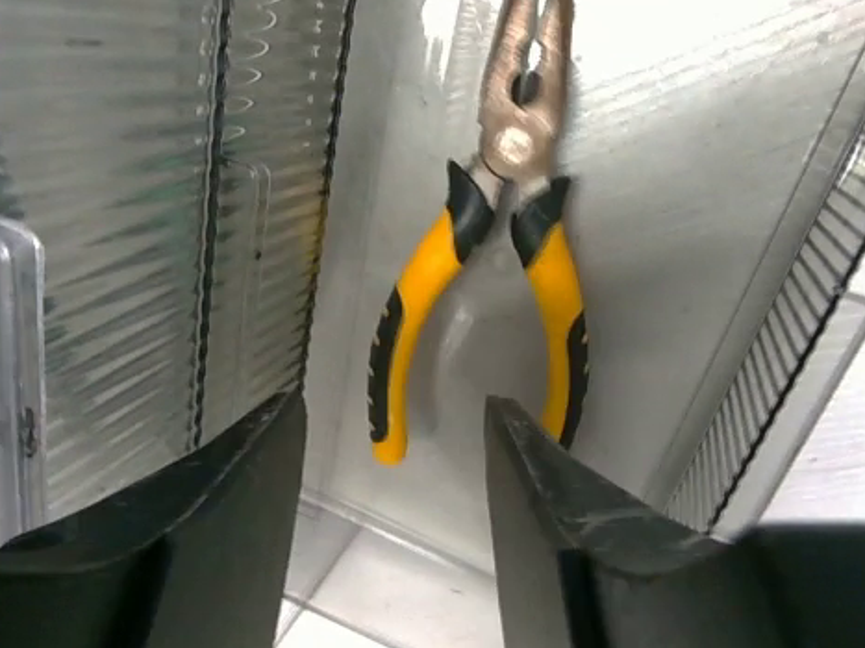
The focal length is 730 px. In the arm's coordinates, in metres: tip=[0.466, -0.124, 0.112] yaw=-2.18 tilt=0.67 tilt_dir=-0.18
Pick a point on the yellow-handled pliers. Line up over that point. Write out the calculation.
Yellow-handled pliers: pixel (525, 102)
Spot straight below the gripper: (496, 302)
Gap right in the picture ≈ 0.010 m
Gap up in the picture ≈ 0.062 m
Picture right, in the arm's axes = (cos(yaw), sin(yaw)) = (cos(-2.18), sin(-2.18)) = (-0.572, -0.820)
Picture up, in the arm's axes = (-sin(yaw), cos(yaw)) = (0.820, -0.572)
Move = gap right * picture right + gap up * picture up = 0.010 * (-0.572, -0.820) + 0.062 * (0.820, -0.572) = (0.045, -0.044) m
Target = tip + move = (0.466, -0.124) + (0.045, -0.044) = (0.511, -0.168) m
Distance to move = sqrt(0.045^2 + (-0.044)^2) = 0.063 m
Lined up to begin with (within 0.02 m)? 0.063 >= 0.02, so no
